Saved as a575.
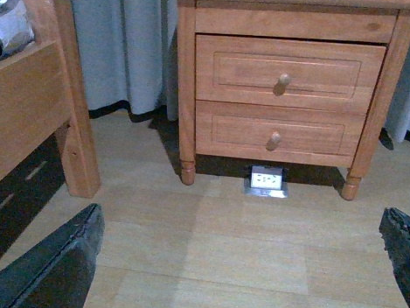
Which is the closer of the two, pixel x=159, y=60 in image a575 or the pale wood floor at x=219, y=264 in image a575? pale wood floor at x=219, y=264 in image a575
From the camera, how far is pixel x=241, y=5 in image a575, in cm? 63.7
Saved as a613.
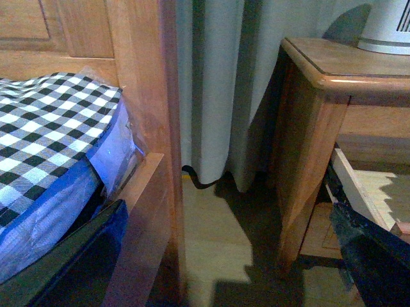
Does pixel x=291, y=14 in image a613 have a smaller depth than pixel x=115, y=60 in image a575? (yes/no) Yes.
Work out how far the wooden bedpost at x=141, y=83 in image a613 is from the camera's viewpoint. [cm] 29.4
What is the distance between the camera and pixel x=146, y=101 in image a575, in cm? 113.3
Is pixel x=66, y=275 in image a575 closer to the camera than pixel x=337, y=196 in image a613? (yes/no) Yes.
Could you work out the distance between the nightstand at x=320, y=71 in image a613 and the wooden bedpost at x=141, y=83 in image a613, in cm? 25.1
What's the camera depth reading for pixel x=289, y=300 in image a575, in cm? 65.7
